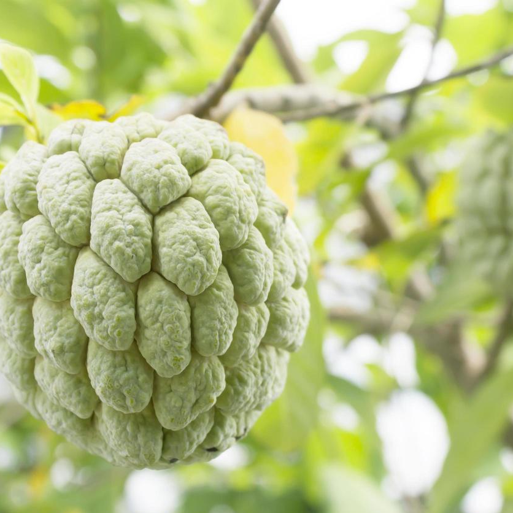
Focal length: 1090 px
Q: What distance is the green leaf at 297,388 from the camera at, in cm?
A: 39.4 centimetres
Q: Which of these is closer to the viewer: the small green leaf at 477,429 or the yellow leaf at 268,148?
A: the yellow leaf
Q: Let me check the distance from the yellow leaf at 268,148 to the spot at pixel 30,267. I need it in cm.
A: 8.5 centimetres
